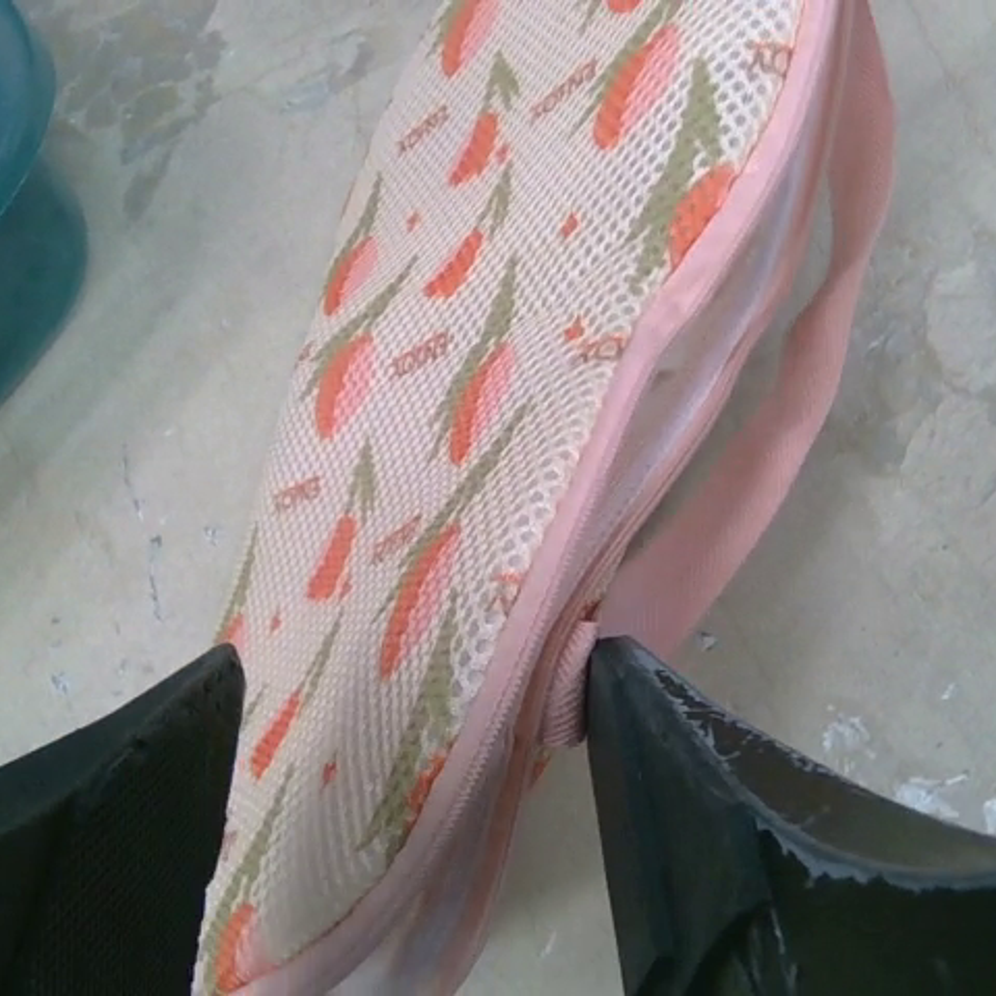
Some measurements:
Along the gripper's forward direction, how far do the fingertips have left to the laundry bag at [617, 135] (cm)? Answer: Looks like 9.0 cm.
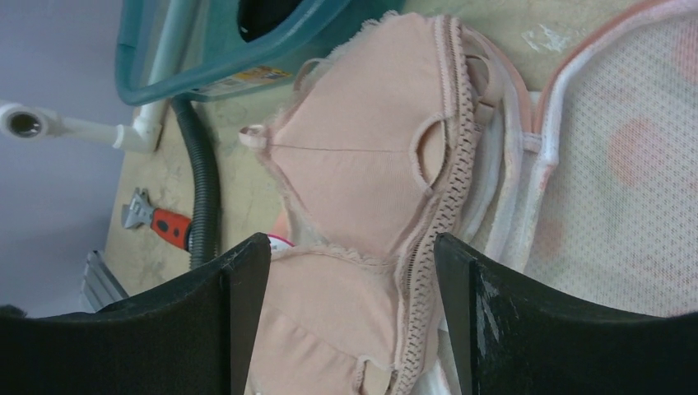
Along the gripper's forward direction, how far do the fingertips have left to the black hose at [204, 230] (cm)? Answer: Looks like 11.8 cm.
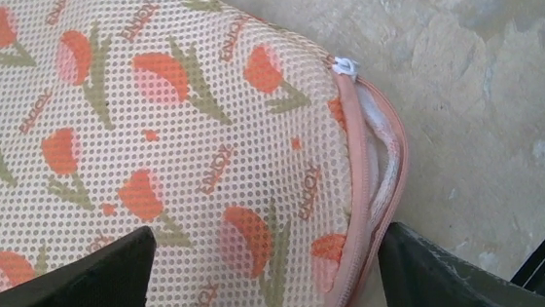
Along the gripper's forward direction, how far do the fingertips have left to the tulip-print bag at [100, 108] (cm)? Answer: Looks like 6.1 cm.
